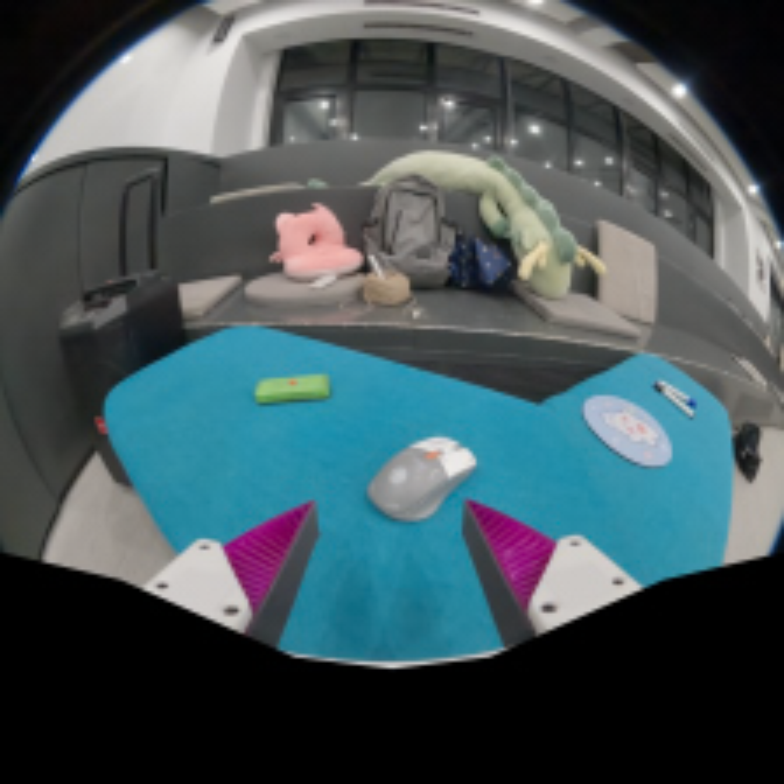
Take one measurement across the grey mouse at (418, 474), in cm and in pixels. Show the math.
True span ≈ 6.3 cm
Endpoints: (399, 455), (444, 500)
Span in the image = √((444 − 399)² + (500 − 455)²) = 64 px
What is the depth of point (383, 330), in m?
0.744
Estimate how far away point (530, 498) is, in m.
0.296
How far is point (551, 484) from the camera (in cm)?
31.1
